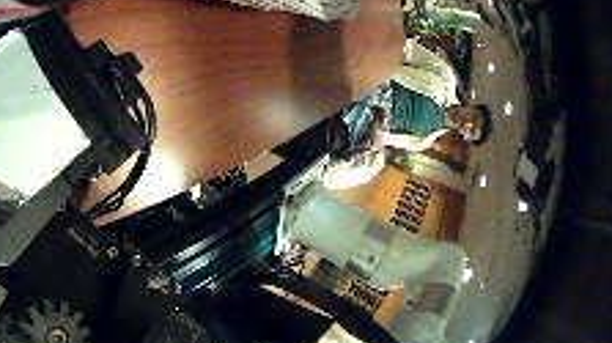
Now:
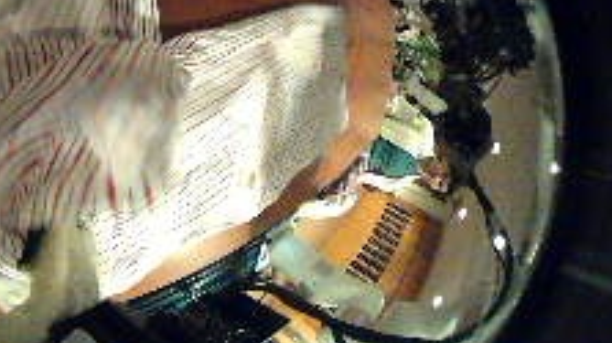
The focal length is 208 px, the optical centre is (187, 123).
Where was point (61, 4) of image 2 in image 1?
out of view
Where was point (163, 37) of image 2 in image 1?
out of view
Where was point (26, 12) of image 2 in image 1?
out of view
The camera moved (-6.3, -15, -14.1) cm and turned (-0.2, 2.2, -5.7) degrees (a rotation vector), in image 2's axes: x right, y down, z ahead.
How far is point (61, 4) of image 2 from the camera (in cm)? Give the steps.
In image 1: out of view, so can't triangulate
Depth by eye ~ 9.7 cm
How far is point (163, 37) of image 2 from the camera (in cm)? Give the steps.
In image 1: out of view, so can't triangulate
Depth by eye ~ 13.4 cm
